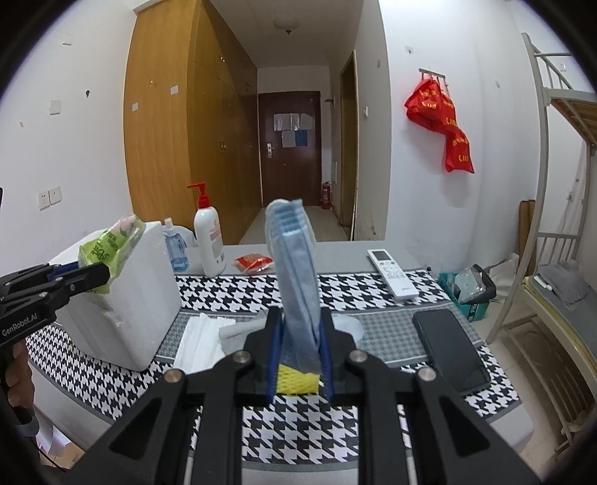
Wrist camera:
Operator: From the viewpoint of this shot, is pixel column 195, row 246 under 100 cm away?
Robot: no
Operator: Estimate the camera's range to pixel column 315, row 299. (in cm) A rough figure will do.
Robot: About 10 cm.
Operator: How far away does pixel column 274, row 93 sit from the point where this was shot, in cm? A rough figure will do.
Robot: Its depth is about 313 cm.
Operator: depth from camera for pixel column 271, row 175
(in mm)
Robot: Close to 3746 mm.
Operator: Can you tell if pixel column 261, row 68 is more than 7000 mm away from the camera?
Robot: no
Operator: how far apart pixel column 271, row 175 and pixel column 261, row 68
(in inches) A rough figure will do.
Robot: My estimate is 79 in.
